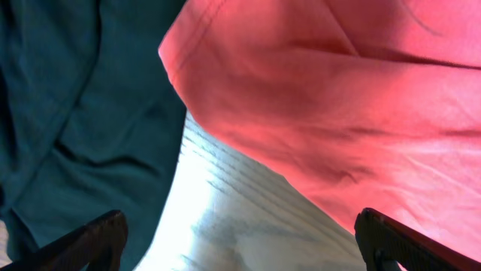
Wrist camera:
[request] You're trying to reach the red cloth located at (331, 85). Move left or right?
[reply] Right
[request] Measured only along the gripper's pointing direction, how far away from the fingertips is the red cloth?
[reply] 11.7 cm
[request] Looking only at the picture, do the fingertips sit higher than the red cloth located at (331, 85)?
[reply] No
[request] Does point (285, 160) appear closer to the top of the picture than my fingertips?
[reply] Yes
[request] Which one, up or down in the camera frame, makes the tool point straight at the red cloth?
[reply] Up
